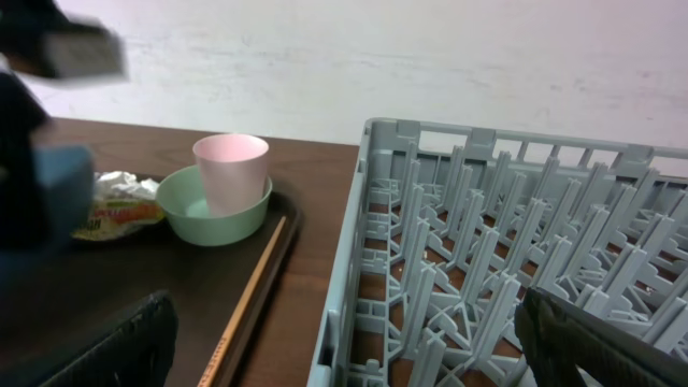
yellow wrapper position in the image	(122,216)
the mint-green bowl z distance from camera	32.6 centimeters
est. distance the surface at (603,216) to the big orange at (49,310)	No big orange in this image
